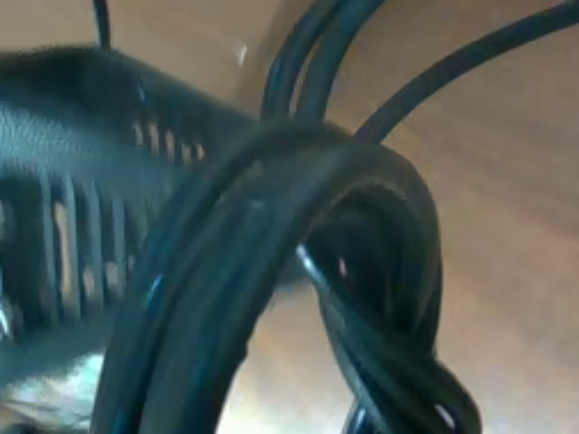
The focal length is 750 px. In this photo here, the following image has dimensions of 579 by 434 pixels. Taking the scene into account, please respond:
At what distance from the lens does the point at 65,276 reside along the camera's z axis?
0.141 meters

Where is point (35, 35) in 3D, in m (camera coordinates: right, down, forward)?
(-0.265, -0.192, 0.759)

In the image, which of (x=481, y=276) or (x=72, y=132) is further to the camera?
(x=481, y=276)

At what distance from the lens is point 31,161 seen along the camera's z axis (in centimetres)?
13.3

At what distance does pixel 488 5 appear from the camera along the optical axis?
0.498 meters

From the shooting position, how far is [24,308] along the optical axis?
0.140m

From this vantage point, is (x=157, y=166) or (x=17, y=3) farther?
(x=17, y=3)

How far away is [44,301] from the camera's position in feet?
0.463

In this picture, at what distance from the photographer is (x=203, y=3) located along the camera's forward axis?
2.671 ft

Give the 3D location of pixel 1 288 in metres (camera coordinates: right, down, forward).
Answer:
(-0.055, 0.014, 0.137)

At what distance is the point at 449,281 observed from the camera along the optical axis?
0.424 metres

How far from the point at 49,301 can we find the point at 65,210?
0.063 feet

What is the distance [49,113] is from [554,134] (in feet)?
1.046

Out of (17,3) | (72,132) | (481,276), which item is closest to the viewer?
(72,132)

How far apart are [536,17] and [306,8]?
345 mm

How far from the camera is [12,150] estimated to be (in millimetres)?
132

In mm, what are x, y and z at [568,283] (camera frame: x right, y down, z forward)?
(120, 30, 357)

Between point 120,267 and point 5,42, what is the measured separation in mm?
689

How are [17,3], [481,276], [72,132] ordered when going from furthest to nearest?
[17,3], [481,276], [72,132]

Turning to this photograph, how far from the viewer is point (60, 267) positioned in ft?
0.461

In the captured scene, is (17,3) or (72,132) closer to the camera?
(72,132)

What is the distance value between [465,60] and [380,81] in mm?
94
